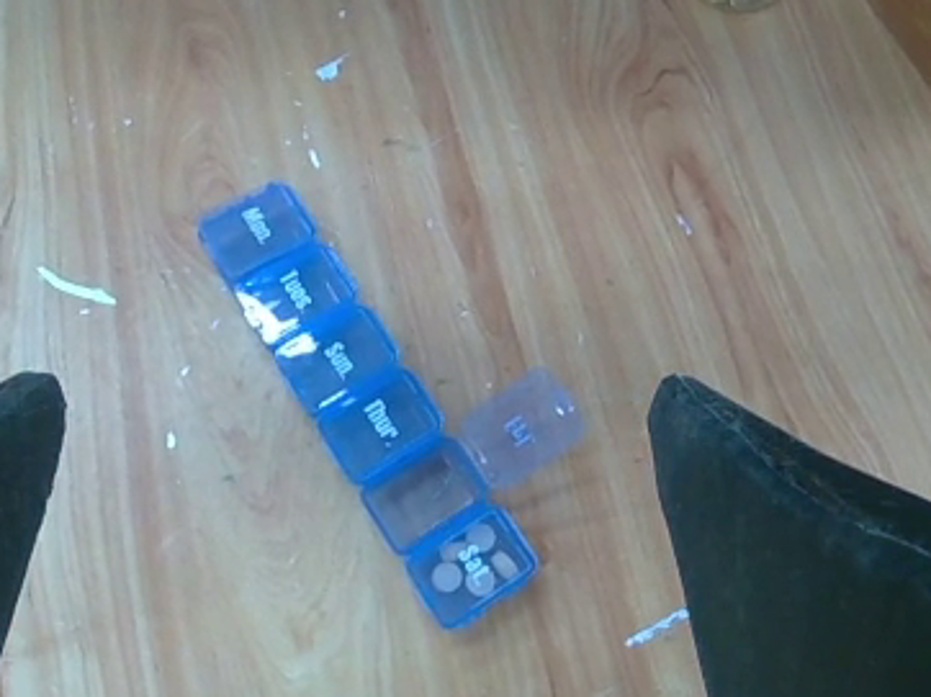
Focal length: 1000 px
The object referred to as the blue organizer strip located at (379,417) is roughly 6.6 in long.
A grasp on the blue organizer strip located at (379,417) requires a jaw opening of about 1.5 in.
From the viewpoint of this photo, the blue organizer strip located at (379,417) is 13.8 in away.
